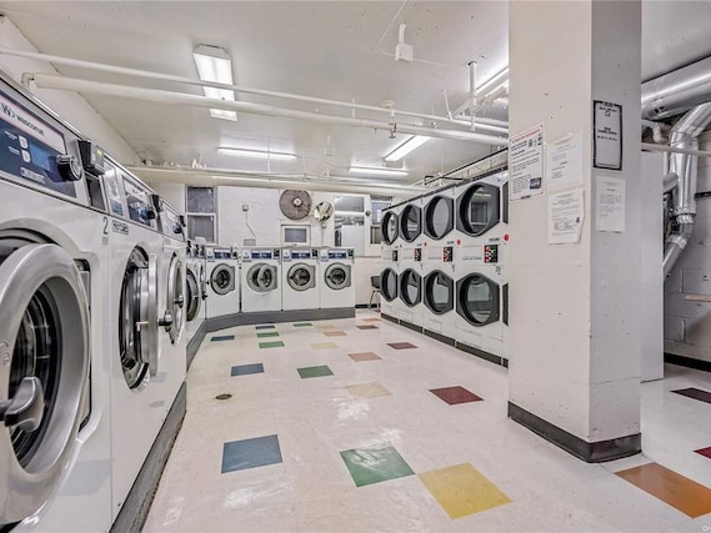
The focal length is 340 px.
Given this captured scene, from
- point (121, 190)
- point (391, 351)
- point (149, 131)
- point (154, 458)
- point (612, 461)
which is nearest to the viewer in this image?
point (121, 190)

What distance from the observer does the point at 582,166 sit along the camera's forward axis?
152 centimetres

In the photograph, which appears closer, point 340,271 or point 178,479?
point 178,479

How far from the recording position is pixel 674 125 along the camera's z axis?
9.92 ft

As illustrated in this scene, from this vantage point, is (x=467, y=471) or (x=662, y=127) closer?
(x=467, y=471)

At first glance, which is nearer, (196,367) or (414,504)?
(414,504)

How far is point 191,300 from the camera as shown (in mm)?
2759

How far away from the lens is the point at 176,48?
103 inches

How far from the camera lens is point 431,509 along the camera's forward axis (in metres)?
1.21

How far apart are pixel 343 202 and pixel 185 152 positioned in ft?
9.91

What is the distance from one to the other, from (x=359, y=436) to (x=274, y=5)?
8.70 feet

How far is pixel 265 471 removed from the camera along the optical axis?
1.42 m

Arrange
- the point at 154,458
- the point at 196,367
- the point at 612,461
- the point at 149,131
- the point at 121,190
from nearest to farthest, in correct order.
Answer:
the point at 121,190 < the point at 154,458 < the point at 612,461 < the point at 196,367 < the point at 149,131

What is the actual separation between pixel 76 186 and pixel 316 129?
12.3ft

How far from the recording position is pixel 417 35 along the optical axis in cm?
252

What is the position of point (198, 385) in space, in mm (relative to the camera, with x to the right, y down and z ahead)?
(-1127, 849, 2393)

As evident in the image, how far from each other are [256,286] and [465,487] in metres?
3.86

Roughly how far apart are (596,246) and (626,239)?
20 cm

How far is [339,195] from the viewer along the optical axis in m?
6.77

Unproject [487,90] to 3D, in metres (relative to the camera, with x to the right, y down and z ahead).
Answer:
(1.21, -1.62, 3.15)

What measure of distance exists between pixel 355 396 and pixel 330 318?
2.82 meters

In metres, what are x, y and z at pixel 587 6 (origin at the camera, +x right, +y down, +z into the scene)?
(0.99, -1.11, 1.48)

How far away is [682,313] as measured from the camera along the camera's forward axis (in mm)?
3059
